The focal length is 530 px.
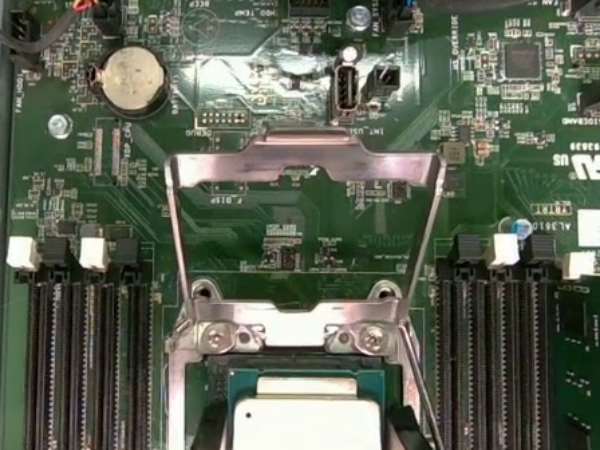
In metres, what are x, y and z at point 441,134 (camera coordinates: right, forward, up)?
(0.044, 0.170, 0.028)

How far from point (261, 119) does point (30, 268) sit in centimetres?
8.2

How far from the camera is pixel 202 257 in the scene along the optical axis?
6.39 inches

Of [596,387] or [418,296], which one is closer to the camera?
[596,387]

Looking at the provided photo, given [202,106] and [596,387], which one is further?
[202,106]

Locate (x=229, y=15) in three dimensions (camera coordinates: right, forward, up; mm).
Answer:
(-23, 168, 67)

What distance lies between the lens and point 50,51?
163 millimetres

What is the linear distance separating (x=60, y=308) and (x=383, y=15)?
13.5 centimetres

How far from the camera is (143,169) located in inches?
6.42

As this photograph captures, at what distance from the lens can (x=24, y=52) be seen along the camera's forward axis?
0.510 feet

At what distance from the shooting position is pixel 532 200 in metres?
0.17

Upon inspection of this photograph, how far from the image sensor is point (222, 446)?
13.3 cm

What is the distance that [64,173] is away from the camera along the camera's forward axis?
161 millimetres

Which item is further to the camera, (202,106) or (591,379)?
(202,106)

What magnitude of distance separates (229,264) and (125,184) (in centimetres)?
4.1

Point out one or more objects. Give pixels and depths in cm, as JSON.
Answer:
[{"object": "cpu cover", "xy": [299, 152], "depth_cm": 11.3}, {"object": "coin battery", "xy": [131, 78], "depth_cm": 15.9}]

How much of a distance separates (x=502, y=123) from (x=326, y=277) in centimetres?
7.4

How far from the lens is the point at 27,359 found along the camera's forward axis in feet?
0.51
